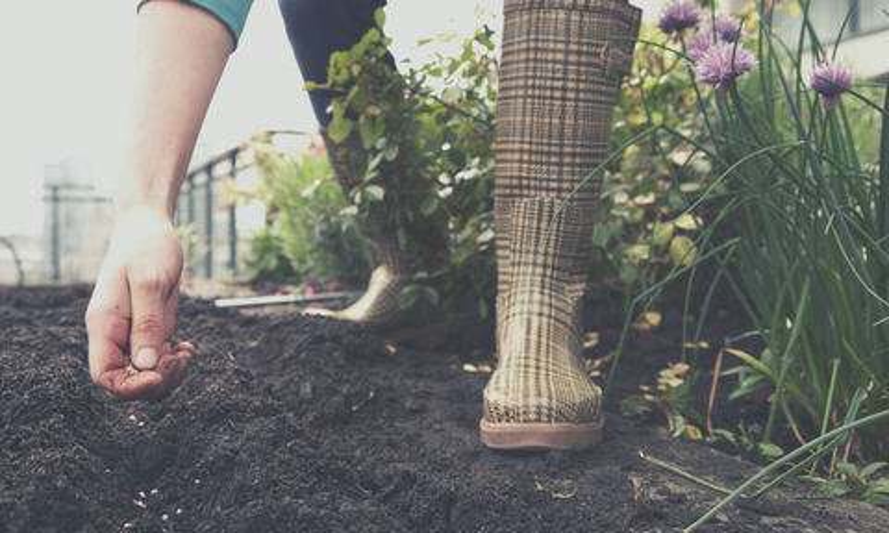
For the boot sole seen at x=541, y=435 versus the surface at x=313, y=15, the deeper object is the surface at x=313, y=15.
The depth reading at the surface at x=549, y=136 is 674 millimetres.
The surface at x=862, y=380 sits 546 millimetres from the camera.
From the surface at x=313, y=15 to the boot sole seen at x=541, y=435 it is 557 millimetres.
